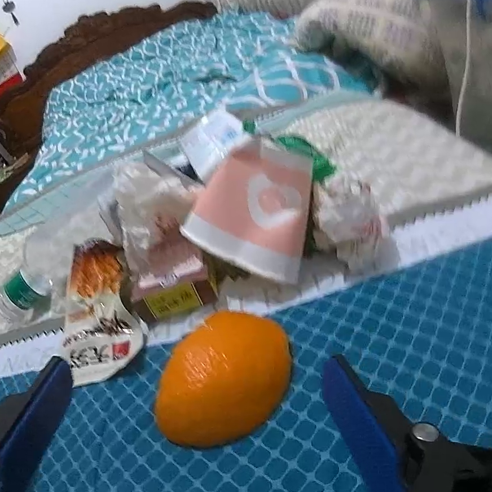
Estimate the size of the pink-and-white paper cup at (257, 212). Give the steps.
True size: about 8.3 cm
Edge pixels: (233, 264), (288, 151)
Apparent size = sqrt((288 - 233)^2 + (264 - 151)^2) = 126 px
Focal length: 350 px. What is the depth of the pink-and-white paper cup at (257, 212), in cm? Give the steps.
Distance = focal length * true size / apparent size = 350 * 8.3 / 126 = 23.1 cm
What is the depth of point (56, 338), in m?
0.293
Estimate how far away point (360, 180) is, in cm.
30.4
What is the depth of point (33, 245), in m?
0.311
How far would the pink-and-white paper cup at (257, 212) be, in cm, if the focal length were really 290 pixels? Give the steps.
Distance = focal length * true size / apparent size = 290 * 8.3 / 126 = 19.1 cm
